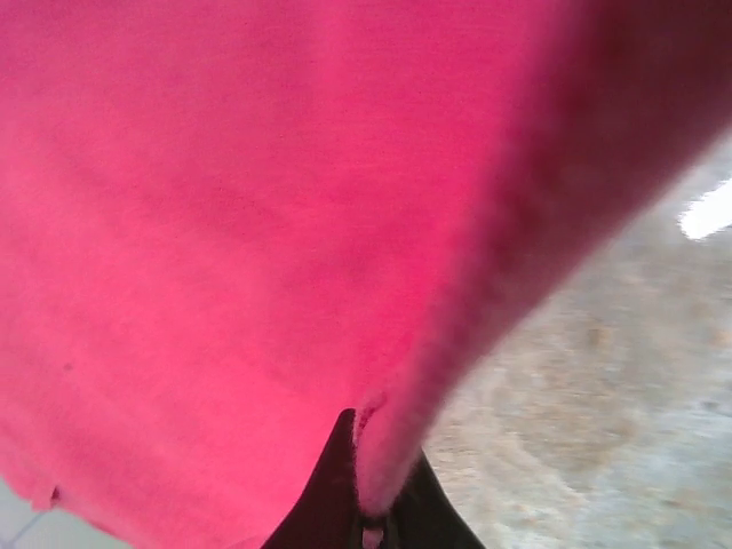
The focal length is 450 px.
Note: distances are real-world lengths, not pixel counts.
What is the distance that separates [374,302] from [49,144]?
11.7cm

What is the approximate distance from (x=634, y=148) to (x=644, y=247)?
0.023 metres

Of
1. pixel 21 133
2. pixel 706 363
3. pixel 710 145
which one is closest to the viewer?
pixel 710 145

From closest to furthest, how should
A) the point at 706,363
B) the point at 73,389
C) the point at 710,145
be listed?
the point at 710,145 < the point at 706,363 < the point at 73,389

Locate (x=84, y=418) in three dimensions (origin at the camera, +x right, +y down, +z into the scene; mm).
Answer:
(-142, 71, 225)

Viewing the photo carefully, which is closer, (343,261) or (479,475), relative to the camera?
(343,261)

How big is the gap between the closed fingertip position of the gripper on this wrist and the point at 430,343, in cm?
4.4

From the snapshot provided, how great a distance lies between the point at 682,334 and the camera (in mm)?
108

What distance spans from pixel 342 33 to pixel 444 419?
11.6 cm

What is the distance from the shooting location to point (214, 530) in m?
0.237

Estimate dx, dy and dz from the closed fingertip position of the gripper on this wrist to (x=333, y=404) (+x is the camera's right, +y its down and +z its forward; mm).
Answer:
(-13, 12, 63)

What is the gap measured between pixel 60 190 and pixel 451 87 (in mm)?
136

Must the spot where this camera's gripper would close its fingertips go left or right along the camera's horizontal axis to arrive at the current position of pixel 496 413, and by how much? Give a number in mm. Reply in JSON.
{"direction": "right", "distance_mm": 39}

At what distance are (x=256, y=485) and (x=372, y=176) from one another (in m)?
0.156

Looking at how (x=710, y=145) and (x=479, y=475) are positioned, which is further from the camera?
(x=479, y=475)

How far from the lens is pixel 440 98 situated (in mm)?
100

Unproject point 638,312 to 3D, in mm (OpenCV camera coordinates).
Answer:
(67, 8, 109)

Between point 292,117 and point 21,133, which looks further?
point 21,133

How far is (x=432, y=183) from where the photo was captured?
11.1 centimetres

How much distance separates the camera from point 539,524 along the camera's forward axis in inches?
6.13

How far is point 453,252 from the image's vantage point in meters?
0.118

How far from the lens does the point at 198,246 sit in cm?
14.4

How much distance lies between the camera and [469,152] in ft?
0.341

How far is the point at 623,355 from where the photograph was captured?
0.379 ft

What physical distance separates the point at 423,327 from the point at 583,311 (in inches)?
1.70

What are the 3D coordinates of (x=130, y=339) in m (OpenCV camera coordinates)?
(-0.094, 0.024, 0.180)

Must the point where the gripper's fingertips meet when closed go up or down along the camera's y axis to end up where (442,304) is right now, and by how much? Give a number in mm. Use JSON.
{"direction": "up", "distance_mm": 26}
